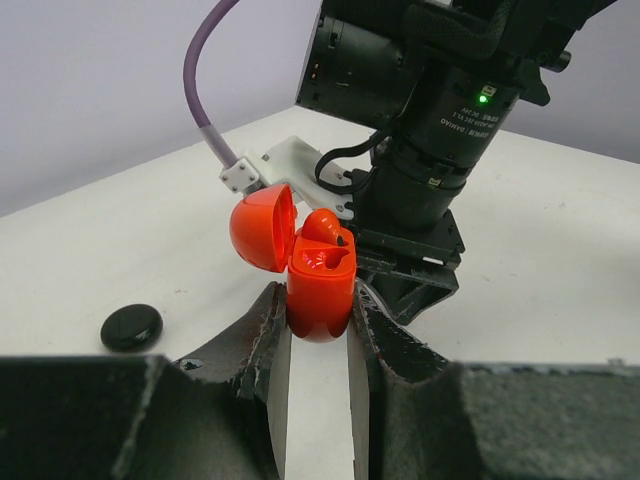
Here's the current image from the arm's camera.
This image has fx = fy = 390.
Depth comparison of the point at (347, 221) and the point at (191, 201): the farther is the point at (191, 201).
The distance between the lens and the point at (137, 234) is 18.2 inches.
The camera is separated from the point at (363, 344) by 3.5 inches.
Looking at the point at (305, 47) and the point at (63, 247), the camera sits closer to the point at (63, 247).
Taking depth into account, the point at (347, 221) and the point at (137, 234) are 12.4 inches apart.
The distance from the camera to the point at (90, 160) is 22.5 inches.
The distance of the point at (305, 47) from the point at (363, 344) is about 32.5 inches.
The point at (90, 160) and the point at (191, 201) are 7.4 inches apart.
